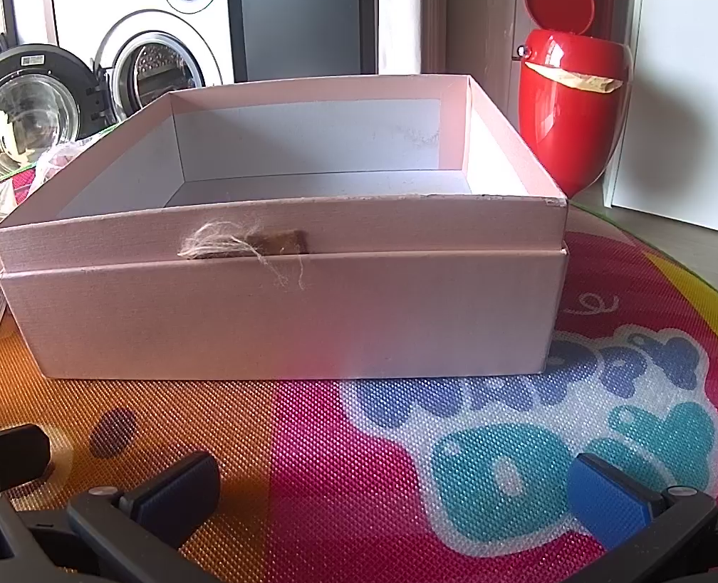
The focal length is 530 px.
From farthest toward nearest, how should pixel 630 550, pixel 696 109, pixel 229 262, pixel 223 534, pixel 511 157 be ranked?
pixel 696 109, pixel 511 157, pixel 229 262, pixel 223 534, pixel 630 550

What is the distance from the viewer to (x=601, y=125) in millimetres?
1043

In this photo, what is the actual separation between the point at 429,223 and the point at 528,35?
1.140 metres

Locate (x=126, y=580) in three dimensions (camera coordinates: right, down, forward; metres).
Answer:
(-0.033, 0.040, 0.061)

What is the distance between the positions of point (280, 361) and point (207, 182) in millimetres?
203

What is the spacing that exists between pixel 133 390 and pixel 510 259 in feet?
0.473

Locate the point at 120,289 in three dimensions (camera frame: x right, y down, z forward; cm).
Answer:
(-8.2, -0.2, 16.9)

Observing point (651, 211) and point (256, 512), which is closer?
point (256, 512)

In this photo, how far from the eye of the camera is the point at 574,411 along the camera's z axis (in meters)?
0.166

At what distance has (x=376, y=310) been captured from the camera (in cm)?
16.9

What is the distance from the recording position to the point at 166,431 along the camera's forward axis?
6.73 inches

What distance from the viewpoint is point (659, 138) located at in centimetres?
134.0

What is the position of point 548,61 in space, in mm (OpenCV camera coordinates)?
(395, -502, 1013)

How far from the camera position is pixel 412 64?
3.614 ft

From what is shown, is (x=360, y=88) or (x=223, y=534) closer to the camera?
(x=223, y=534)

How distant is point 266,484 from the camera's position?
0.152m

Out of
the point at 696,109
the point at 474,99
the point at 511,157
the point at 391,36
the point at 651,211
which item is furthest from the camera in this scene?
the point at 651,211

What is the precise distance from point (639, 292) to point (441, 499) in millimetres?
149

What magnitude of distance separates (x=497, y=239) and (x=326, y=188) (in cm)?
18.7

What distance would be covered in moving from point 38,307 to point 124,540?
0.459ft

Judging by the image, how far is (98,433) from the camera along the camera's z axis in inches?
6.68

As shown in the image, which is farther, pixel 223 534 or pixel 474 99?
pixel 474 99

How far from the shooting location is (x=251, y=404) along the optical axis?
180 mm
